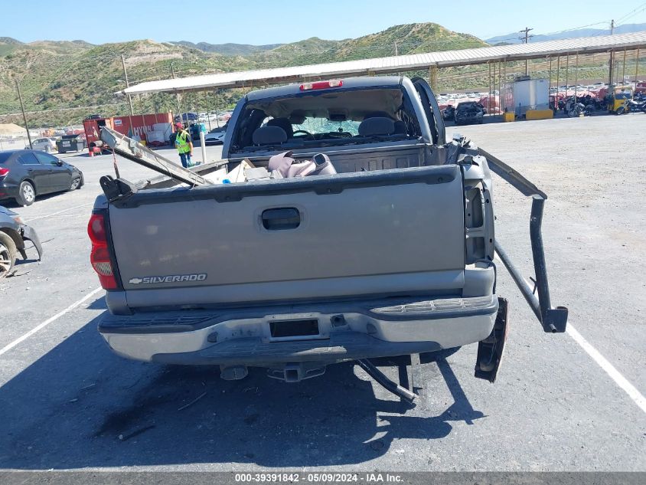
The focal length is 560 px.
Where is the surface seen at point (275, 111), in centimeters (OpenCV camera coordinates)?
(-53, -146, 627)

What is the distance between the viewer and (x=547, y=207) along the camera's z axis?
10042 millimetres

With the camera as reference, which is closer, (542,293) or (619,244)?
(542,293)

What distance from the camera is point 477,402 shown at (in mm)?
3940

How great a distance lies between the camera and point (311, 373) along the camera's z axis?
361 cm

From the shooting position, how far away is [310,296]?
3393 millimetres

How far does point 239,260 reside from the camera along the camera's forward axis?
3.36 metres

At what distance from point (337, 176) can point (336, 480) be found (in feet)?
5.72

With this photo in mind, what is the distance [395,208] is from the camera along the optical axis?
323 centimetres

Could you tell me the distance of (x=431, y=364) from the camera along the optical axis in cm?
457

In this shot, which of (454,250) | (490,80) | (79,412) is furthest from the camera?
(490,80)

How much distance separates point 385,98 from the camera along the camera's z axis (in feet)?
19.9

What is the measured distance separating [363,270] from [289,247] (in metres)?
0.46

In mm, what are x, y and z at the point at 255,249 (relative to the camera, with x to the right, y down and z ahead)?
(-401, 41, 3330)

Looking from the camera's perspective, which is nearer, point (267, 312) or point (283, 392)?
point (267, 312)

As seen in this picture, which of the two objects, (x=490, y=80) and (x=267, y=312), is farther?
(x=490, y=80)

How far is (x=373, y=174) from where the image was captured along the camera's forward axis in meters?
3.22

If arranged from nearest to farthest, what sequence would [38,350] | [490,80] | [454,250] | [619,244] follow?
[454,250]
[38,350]
[619,244]
[490,80]

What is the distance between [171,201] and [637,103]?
1478 inches

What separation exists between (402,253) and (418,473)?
1262 millimetres

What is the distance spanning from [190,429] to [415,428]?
1.51m

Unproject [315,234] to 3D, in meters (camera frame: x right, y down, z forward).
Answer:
(-0.04, -0.05, 3.30)

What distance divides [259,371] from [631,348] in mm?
3019
